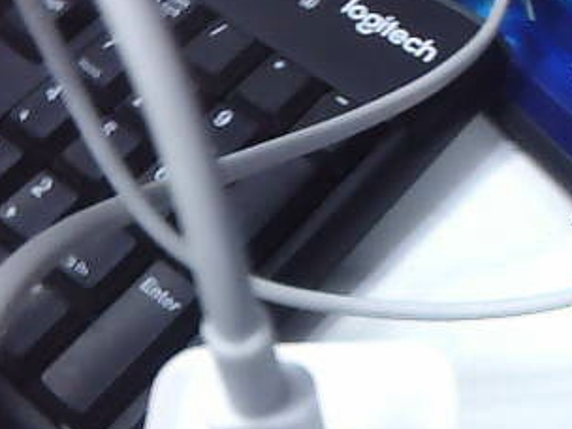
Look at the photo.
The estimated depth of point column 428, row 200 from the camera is 219 millimeters.
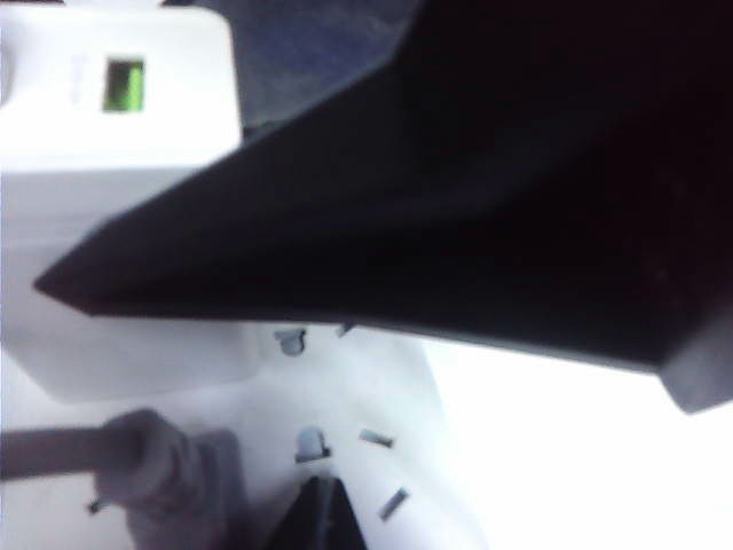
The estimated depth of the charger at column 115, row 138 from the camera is 55 millimeters.
